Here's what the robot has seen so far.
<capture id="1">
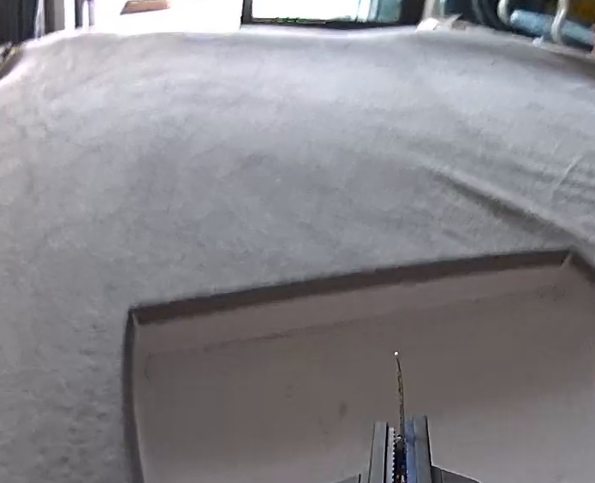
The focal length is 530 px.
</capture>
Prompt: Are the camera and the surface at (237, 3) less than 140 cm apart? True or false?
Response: false

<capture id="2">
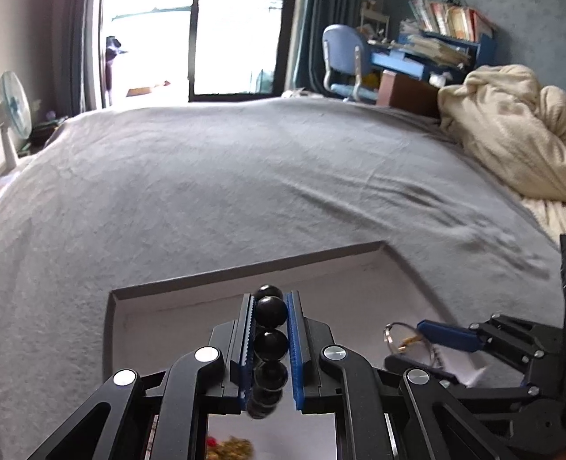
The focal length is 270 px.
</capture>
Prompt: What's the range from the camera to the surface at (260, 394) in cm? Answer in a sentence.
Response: The distance from the camera to the surface at (260, 394) is 11.1 cm.

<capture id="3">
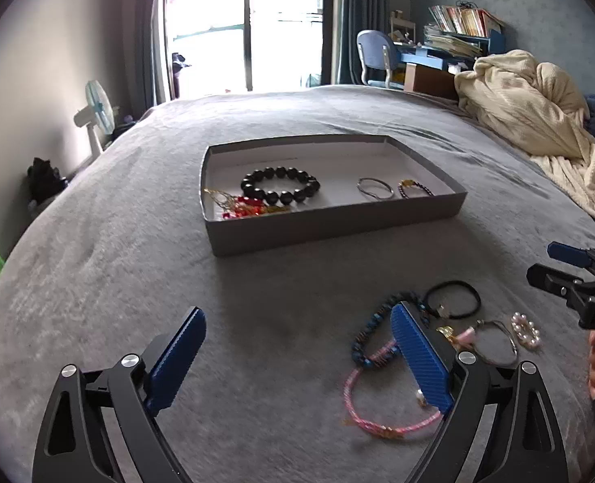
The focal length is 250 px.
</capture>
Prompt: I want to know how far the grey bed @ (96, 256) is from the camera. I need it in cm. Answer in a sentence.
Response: The distance between the camera and the grey bed @ (96, 256) comes out to 19.3 cm.

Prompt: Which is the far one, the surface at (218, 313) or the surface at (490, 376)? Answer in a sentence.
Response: Comparing how far the surface at (218, 313) and the surface at (490, 376) are from the camera, the farther is the surface at (218, 313).

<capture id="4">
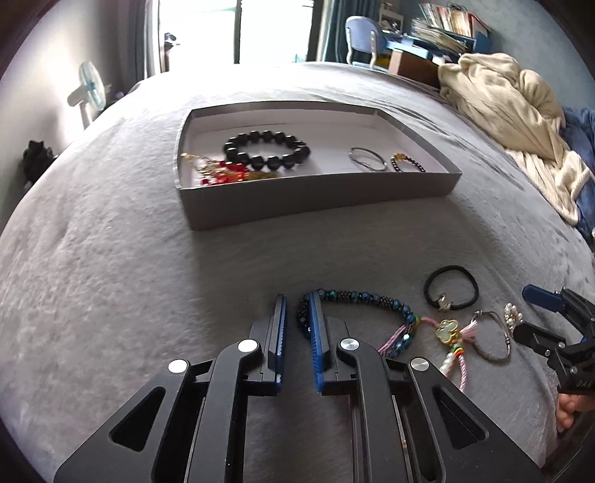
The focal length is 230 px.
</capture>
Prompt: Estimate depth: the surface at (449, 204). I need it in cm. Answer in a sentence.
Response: Relative to the camera, the surface at (449, 204) sits at a depth of 21.9 cm.

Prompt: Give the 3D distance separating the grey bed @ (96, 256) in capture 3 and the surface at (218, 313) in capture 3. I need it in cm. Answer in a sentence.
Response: As the crow flies, the grey bed @ (96, 256) in capture 3 to the surface at (218, 313) in capture 3 is 15.6 cm.

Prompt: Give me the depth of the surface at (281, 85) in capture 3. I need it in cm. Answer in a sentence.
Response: The surface at (281, 85) in capture 3 lies at roughly 232.8 cm from the camera.

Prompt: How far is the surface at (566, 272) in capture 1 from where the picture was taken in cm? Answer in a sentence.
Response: The surface at (566, 272) in capture 1 sits 33.1 cm from the camera.

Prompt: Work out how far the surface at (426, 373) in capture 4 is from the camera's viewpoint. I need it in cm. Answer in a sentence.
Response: The surface at (426, 373) in capture 4 is at a depth of 6.0 cm.

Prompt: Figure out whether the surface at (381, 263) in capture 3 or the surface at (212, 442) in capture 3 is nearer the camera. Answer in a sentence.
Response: Between the surface at (212, 442) in capture 3 and the surface at (381, 263) in capture 3, the one closer to the camera is the surface at (212, 442) in capture 3.

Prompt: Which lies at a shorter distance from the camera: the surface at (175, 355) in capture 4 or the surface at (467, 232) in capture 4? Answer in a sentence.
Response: In the depth comparison of the surface at (175, 355) in capture 4 and the surface at (467, 232) in capture 4, the closer one is the surface at (175, 355) in capture 4.

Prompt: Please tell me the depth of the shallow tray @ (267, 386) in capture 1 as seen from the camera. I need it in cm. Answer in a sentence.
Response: Measured from the camera, the shallow tray @ (267, 386) in capture 1 is 26.2 cm away.

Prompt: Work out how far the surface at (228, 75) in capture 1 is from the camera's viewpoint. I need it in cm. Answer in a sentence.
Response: Seen from the camera, the surface at (228, 75) in capture 1 lies at a depth of 68.5 cm.

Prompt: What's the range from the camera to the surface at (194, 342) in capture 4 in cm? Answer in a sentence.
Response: From where the picture was taken, the surface at (194, 342) in capture 4 is about 10.2 cm away.

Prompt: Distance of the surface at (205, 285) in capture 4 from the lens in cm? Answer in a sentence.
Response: By my estimate, the surface at (205, 285) in capture 4 is 12.6 cm from the camera.

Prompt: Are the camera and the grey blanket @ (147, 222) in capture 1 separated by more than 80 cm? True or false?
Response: false

